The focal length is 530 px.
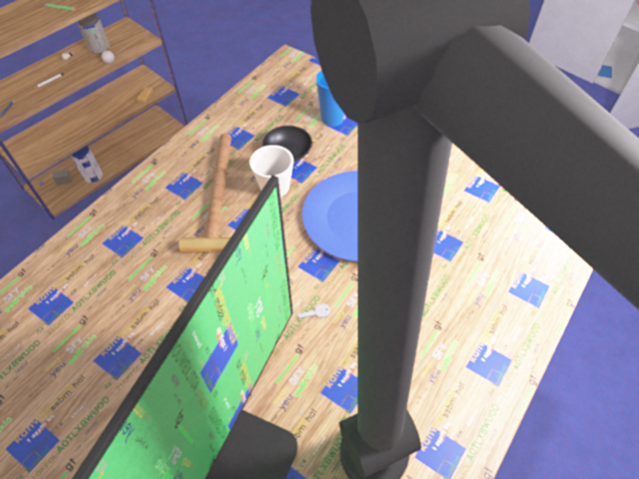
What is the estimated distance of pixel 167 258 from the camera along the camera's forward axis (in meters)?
0.991

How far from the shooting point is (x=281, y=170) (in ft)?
3.567

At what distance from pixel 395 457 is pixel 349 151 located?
66.9 cm

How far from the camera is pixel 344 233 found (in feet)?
3.336

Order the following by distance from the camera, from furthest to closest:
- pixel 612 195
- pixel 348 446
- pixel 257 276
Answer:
pixel 348 446
pixel 257 276
pixel 612 195

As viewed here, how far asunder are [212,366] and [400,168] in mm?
352

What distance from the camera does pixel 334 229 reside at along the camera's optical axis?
102.3 cm

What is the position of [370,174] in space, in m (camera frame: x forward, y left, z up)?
(0.324, -0.032, 0.040)

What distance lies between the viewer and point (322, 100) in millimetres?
1133

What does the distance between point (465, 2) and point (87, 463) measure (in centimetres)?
39.9

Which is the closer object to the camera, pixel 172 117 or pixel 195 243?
pixel 195 243

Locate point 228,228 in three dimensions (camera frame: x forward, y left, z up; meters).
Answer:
(1.032, 0.178, 0.022)

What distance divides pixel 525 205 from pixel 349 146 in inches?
35.93

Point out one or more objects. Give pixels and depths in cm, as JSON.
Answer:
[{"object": "cup", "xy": [273, 165], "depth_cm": 108.2}, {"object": "hammer", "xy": [215, 206], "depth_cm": 103.1}, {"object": "key", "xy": [318, 311], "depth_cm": 92.0}, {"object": "bowl", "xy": [290, 140], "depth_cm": 116.1}]

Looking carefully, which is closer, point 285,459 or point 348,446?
point 348,446

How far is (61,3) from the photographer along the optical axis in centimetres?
163.2

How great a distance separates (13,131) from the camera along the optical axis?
222.4 cm

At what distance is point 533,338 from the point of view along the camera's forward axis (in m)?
0.891
